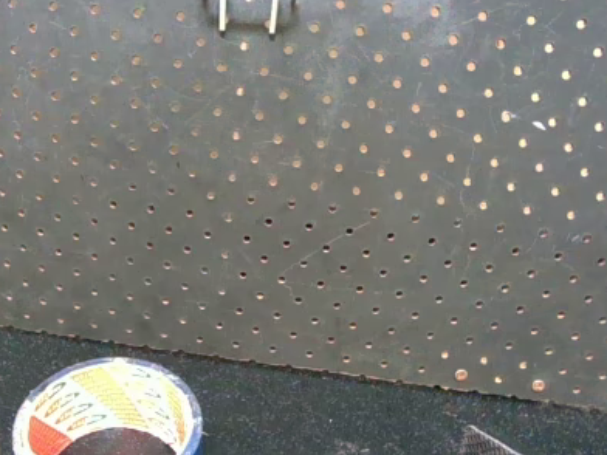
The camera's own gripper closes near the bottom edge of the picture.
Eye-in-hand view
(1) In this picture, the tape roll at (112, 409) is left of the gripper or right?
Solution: Left.
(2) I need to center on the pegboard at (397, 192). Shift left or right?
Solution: Right.
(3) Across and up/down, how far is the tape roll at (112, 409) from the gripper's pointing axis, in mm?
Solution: 74 millimeters left and 136 millimeters down.
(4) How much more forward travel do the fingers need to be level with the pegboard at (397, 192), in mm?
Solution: Approx. 222 millimeters.
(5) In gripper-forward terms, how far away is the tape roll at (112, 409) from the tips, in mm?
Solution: Approx. 154 millimeters.
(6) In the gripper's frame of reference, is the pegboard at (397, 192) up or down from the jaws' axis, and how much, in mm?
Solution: 24 millimeters down.
